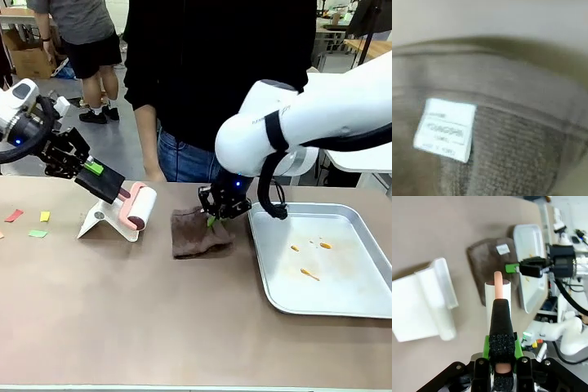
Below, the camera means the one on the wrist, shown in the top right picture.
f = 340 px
Question: From where this photo was taken, how far away is the white label at (447, 130) in metres? Return JSON.
Answer: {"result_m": 0.133}

Question: Please tell me the depth of pixel (521, 173) as seen from the camera. I need it in metres. Return JSON.
Answer: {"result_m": 0.124}

Question: Which is at less depth: pixel (485, 93) or pixel (579, 178)? Return JSON.
Answer: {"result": "pixel (485, 93)"}

Question: Give the depth of pixel (449, 180) relative to the camera. I need it in metres. Return JSON.
Answer: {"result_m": 0.133}

Question: please estimate depth for pixel (532, 111)
I need it in metres. Return JSON.
Answer: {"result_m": 0.126}

